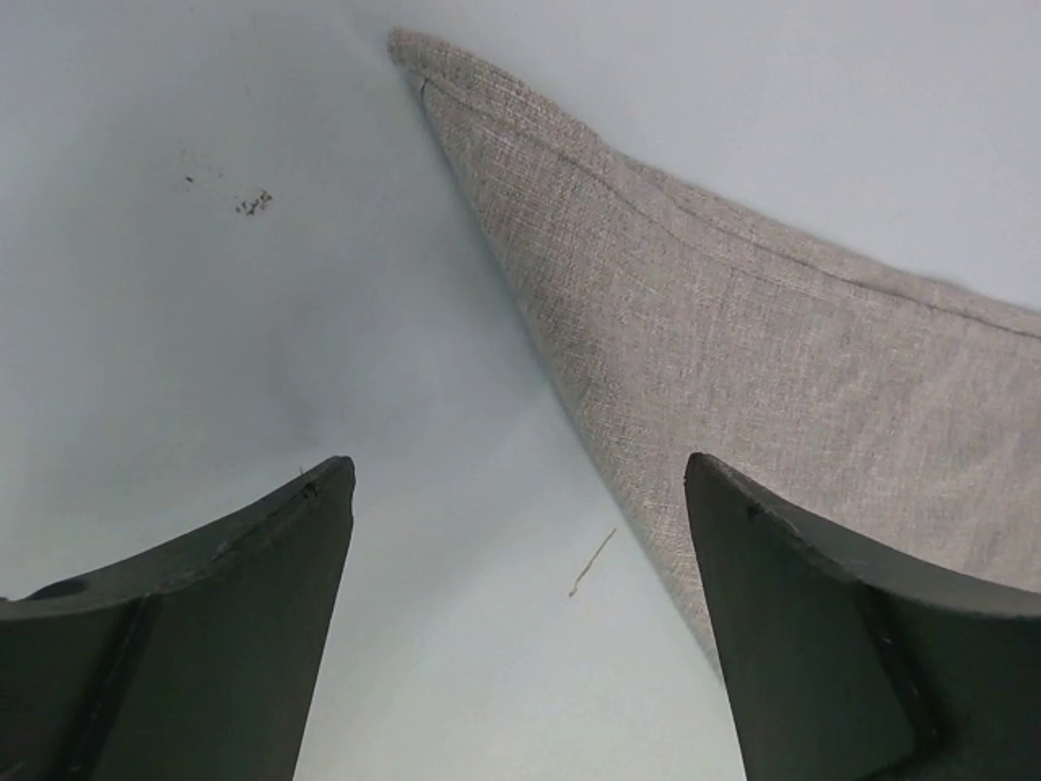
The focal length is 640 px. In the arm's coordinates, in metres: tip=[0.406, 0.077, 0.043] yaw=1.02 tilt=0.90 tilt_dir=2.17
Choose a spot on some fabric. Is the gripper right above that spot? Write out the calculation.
Fabric: pixel (869, 389)
Spot straight below the gripper: (468, 446)
Error right in the picture ≈ 0.169 m
Error up in the picture ≈ 0.008 m
Picture right, in the arm's axes = (cos(yaw), sin(yaw)) = (cos(1.02), sin(1.02)) = (0.523, 0.852)
Picture up, in the arm's axes = (-sin(yaw), cos(yaw)) = (-0.852, 0.523)
Move = error right × picture right + error up × picture up = 0.169 × (0.523, 0.852) + 0.008 × (-0.852, 0.523) = (0.082, 0.148) m
Goal = tip + move = (0.406, 0.077) + (0.082, 0.148) = (0.488, 0.225) m
Length of the move = √(0.082² + 0.148²) = 0.169 m
Lined up (within 0.02 m)? 0.169 ≥ 0.02, so no
